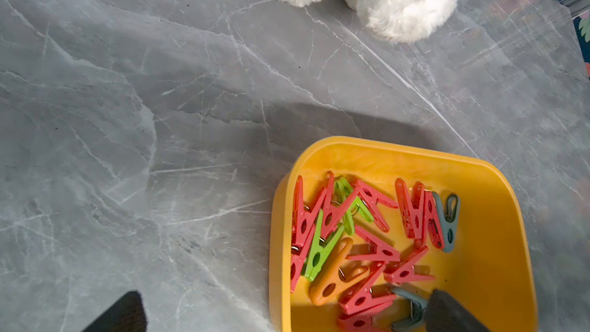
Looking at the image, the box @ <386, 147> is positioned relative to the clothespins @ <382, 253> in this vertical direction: up.
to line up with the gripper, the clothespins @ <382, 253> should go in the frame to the left.
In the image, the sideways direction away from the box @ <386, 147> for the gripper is left.
